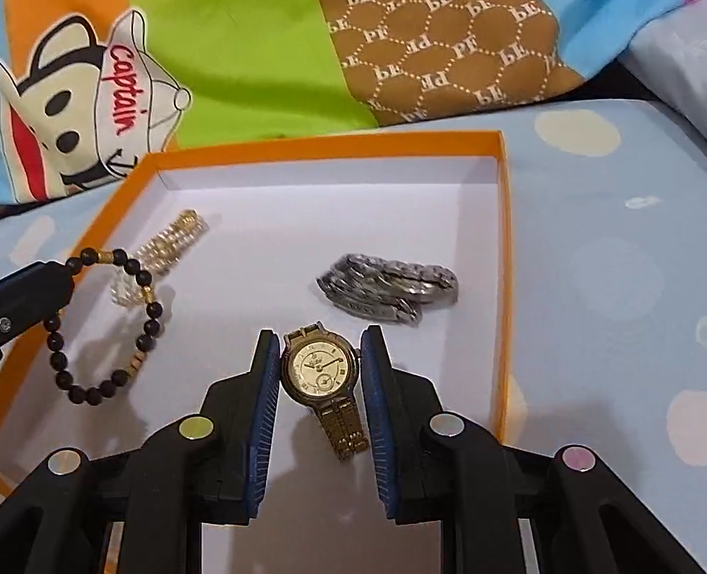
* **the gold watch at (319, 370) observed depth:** 11.7 cm.
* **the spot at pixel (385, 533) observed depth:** 12.4 cm.
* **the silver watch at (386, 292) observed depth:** 17.0 cm.
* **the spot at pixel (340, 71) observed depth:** 26.5 cm.
